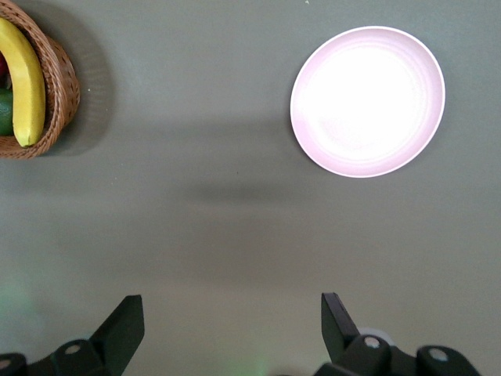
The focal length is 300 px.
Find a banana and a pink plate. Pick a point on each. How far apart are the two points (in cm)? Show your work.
Banana: at (27, 76), depth: about 46.4 cm
Pink plate: at (368, 101), depth: about 41.6 cm
Offset in the image plane: about 51.1 cm
Depth offset = 46.4 - 41.6 = 4.8 cm
Straight-line distance = sqrt(offset in the image plane^2 + depth offset^2) = sqrt(51.1^2 + 4.8^2) = 51.3 cm
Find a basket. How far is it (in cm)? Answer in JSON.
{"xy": [61, 82], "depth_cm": 43.9}
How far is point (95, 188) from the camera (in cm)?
56.9
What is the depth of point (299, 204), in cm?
49.1
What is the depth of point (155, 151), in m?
0.518
